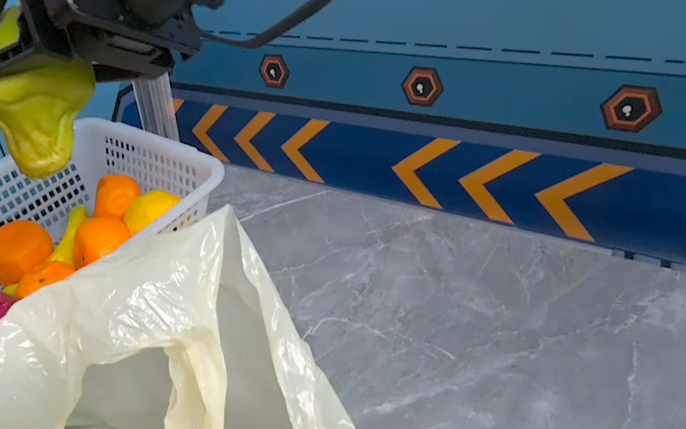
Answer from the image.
Along the camera's viewing axis, the spot at pixel 214,166 is 51.8 cm out.
From the lens, the spot at pixel 179,192 is about 55.8 cm away.
Comparing the spot at pixel 377,410 with the spot at pixel 584,216, the object at greater depth is the spot at pixel 584,216.
Measured from the camera, the spot at pixel 369,292 is 53.4 cm away.
Looking at the spot at pixel 429,199 and the spot at pixel 0,54, the camera sits closer to the spot at pixel 0,54.
